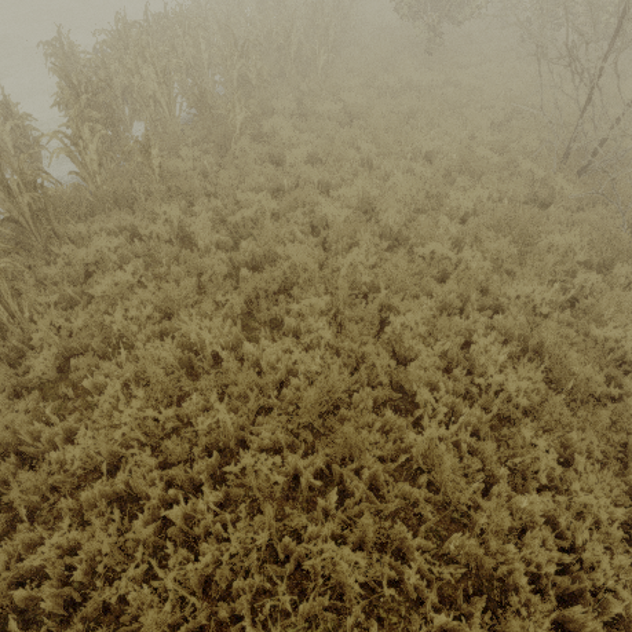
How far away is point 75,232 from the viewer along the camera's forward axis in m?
6.98

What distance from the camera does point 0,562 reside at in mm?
4062

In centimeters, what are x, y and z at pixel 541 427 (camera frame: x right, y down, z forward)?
(266, 129, 506)

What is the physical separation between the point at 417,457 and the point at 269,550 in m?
1.74

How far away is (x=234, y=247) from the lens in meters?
7.44

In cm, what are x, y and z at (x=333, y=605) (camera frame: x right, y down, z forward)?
(18, 256, 410)

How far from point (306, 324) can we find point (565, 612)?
393 cm

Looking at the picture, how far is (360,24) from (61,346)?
582 inches

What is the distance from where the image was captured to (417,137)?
8.85 m

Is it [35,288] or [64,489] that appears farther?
[35,288]

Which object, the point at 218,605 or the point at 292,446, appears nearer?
the point at 218,605

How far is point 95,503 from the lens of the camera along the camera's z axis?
470cm

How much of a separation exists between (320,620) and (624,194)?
27.0ft

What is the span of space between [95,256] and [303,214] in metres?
3.35

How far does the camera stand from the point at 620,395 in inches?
208

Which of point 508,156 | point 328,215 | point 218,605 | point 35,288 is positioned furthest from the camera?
point 508,156

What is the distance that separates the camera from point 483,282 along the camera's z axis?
6.52 metres

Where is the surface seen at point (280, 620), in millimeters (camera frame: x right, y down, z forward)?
(-291, 2644, 4076)

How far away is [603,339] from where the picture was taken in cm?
547

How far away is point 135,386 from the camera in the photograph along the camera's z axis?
17.9ft

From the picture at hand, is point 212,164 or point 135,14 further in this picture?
point 135,14

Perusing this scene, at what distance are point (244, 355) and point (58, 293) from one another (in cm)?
273

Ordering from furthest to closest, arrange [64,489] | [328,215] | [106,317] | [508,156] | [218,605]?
[508,156] → [328,215] → [106,317] → [64,489] → [218,605]
